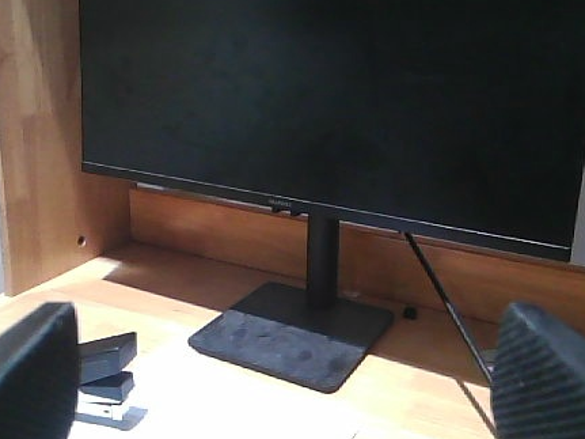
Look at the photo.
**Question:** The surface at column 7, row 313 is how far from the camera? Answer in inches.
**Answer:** The depth is 31 inches.

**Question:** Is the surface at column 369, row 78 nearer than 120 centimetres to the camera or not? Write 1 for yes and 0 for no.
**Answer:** 1

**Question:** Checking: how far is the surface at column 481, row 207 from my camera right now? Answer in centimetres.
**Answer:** 57 centimetres.

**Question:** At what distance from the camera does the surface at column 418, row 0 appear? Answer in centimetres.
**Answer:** Roughly 56 centimetres.

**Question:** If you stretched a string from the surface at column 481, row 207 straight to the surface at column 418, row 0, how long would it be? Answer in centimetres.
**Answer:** It comes to 18 centimetres.

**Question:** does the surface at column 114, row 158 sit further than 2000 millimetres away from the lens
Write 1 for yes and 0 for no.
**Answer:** 0

